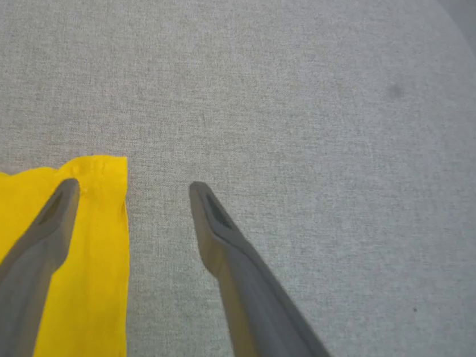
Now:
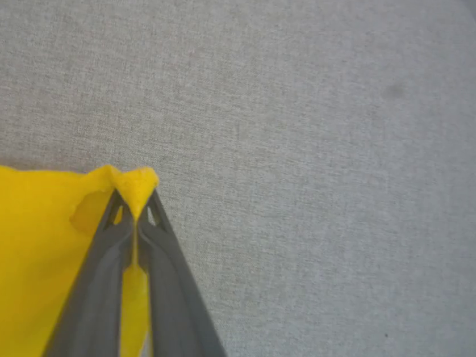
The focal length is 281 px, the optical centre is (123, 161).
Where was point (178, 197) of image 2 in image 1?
[153, 187]
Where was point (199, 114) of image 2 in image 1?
[164, 110]
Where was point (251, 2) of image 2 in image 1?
[199, 11]
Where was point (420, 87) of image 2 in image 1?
[383, 56]
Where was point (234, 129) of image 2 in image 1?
[199, 118]
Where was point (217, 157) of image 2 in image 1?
[187, 145]
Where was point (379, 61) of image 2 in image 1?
[334, 40]
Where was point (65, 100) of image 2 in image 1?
[38, 115]
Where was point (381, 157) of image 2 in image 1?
[358, 124]
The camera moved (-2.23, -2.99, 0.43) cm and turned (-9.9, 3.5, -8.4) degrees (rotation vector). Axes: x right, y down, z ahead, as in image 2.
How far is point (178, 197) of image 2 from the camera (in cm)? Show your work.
Same point in image 1: (153, 187)
Lens distortion: small
Corrected for the turn = (153, 187) rotated by (9.9, -3.5, 8.4) degrees = (135, 141)
Shift in y = 141 - 197 = -56 px
Pixels from centre = 141 - 161 = -20 px
Depth = (focal length × move down - pixels from centre × move ahead) / shift = (281 × (-2.99) - (-20) × 0.43) / (-56) = (-840.19 - (-8.6)) / (-56) = -831.59 / (-56) = 14.8 cm
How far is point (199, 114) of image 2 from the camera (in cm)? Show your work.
Same point in image 1: (164, 110)
Lens distortion: small
Corrected for the turn = (164, 110) rotated by (9.9, -3.5, 8.4) degrees = (159, 64)
Shift in y = 64 - 114 = -50 px
Pixels from centre = 64 - 161 = -97 px
Depth = (focal length × move down - pixels from centre × move ahead) / shift = (281 × (-2.99) - (-97) × 0.43) / (-50) = (-840.19 - (-41.71)) / (-50) = -798.48 / (-50) = 16.0 cm
